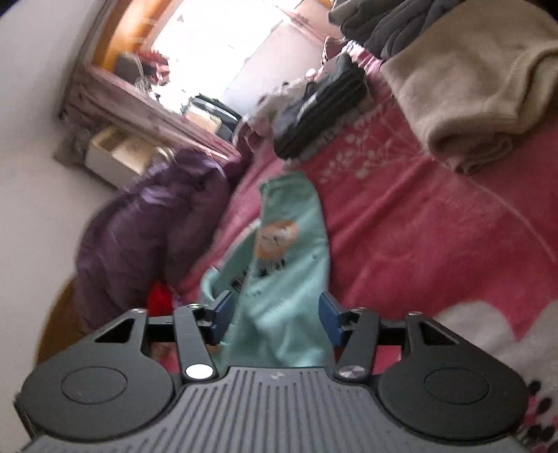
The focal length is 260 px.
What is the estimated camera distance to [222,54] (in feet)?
8.811

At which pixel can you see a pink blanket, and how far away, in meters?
[418, 227], 0.183 meters

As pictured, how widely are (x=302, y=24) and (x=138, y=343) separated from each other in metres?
3.574

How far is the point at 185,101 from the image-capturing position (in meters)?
2.718

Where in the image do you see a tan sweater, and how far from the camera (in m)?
[464, 87], 0.134 m

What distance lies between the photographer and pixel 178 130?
2109 mm

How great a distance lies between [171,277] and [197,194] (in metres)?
0.310

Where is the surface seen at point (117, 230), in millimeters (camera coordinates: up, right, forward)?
(19, -599, 846)

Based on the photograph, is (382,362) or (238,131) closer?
(382,362)

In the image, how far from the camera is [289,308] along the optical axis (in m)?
0.227

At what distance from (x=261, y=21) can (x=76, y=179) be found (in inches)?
109.61

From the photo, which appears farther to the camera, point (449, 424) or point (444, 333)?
point (444, 333)

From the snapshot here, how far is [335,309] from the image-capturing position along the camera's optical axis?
0.334ft

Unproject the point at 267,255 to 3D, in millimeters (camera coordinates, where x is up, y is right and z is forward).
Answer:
(-23, -11, 303)

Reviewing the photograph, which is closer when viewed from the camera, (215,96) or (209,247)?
(209,247)

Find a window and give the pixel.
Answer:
[216,41]

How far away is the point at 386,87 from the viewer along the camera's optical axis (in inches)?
12.25

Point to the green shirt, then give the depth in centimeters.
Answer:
[289, 251], 28.3 centimeters

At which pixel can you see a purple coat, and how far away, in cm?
[139,223], 81.5 cm

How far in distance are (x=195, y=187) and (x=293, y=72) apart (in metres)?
2.804

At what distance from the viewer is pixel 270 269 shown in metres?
0.286

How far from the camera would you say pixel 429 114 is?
0.142 m
